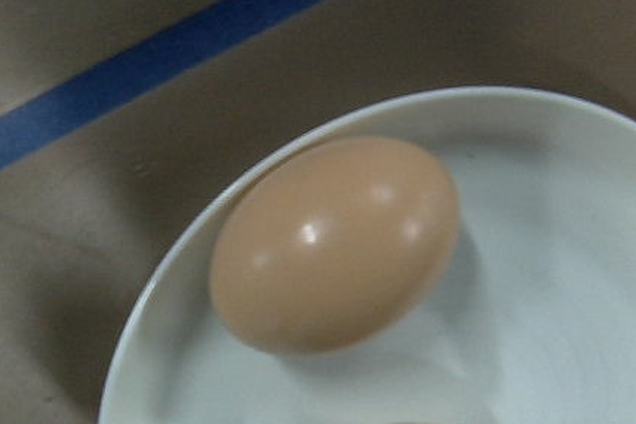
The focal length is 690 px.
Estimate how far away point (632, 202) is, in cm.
17.6
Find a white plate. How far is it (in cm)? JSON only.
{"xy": [596, 332], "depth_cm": 19.1}
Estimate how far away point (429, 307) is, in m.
0.180
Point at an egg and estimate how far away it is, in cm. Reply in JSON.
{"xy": [340, 239], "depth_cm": 14.0}
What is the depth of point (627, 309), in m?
0.190
